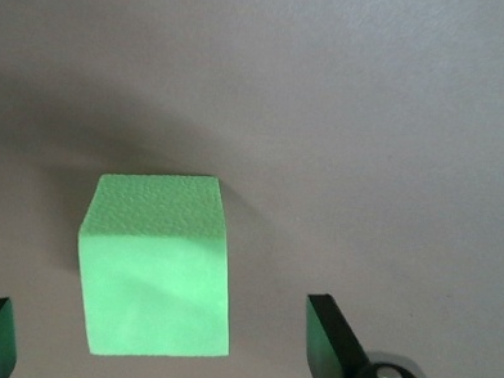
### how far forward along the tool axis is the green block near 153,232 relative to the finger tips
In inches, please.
1.0 in.

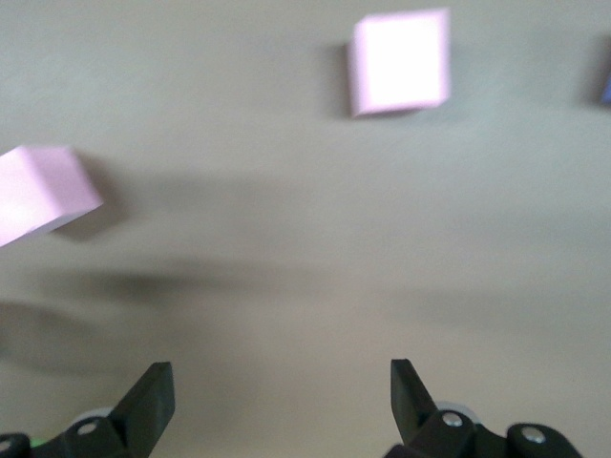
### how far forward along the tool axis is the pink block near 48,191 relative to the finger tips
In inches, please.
5.0 in.

